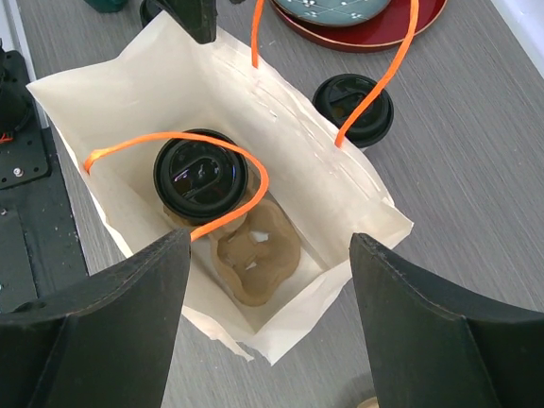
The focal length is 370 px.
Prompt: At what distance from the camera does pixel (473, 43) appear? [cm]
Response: It's 56.2cm away.

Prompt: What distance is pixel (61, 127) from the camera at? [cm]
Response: It's 22.5cm away.

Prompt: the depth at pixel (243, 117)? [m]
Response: 0.303m from the camera.

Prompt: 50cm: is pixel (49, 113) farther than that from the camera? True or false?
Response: false

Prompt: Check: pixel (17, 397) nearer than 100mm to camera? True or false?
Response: true

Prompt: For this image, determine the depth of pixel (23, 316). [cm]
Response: 6.3cm, roughly.

